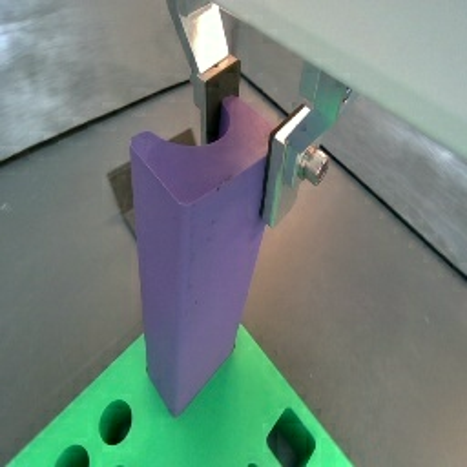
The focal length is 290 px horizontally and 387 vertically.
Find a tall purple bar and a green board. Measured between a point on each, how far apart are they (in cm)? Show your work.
Tall purple bar: at (199, 227), depth ≈ 10.4 cm
Green board: at (247, 416), depth ≈ 20.0 cm
Difference across the image ≈ 10.1 cm
Depth difference = 20.0 - 10.4 = 9.6 cm
Straight-line distance = √(difference across the image² + depth difference²) = √(10.1² + 9.6²) = 13.9 cm
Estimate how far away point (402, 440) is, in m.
0.250
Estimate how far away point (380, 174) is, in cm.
39.4
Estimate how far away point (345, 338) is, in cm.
29.3
